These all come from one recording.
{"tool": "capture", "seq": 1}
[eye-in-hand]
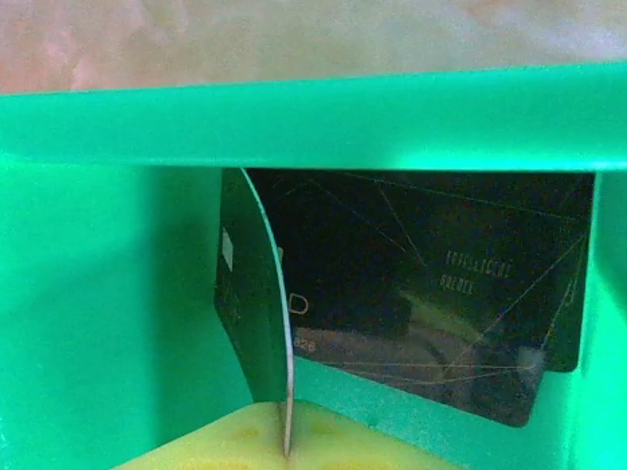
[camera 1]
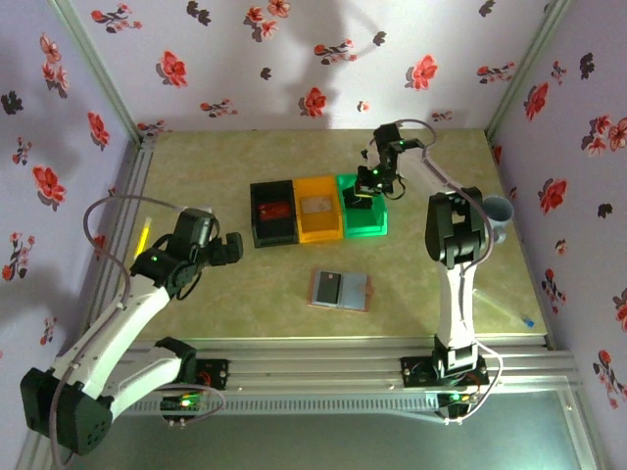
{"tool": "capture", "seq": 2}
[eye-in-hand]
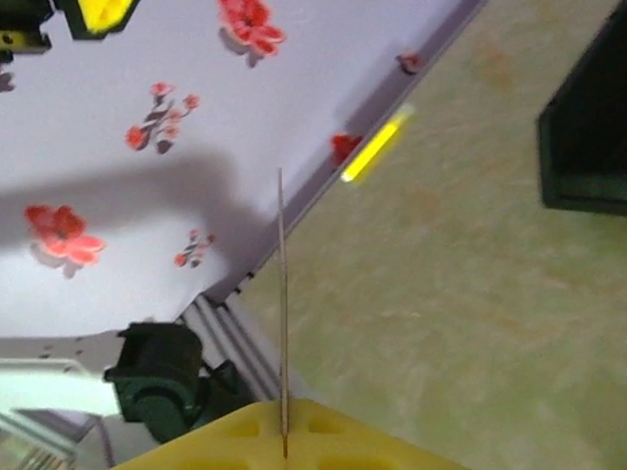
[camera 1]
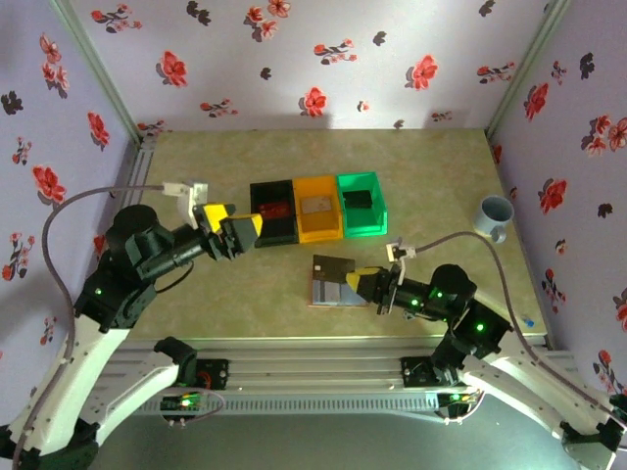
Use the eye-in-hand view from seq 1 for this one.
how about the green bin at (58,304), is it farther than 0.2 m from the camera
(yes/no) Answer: no
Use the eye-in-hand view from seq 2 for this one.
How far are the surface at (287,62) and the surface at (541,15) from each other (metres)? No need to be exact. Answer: About 0.34 m.
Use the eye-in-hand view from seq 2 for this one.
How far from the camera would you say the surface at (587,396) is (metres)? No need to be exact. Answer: 0.33 m or so.
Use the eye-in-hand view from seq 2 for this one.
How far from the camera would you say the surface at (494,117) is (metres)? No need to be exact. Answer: About 0.57 m.
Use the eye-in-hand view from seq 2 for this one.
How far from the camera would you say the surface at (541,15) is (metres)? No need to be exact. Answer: Roughly 0.64 m.
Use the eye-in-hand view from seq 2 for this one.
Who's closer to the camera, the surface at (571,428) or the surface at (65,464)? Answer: The surface at (571,428) sits closer.
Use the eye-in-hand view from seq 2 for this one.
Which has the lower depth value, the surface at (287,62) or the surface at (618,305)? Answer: The nearer one is the surface at (618,305).
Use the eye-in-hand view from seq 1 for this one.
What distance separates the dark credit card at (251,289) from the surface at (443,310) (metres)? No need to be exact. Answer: Estimated: 0.05 m.
